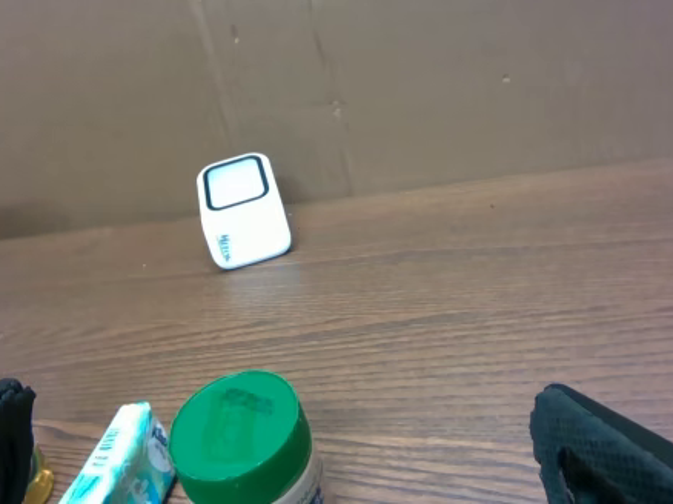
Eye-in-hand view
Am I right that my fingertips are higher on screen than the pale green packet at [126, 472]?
Yes.
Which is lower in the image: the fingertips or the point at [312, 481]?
The point at [312, 481].
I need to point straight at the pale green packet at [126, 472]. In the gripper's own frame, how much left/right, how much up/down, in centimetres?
Left 9.4 centimetres and down 16.8 centimetres.
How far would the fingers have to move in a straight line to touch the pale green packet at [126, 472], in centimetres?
Approximately 22.7 centimetres.
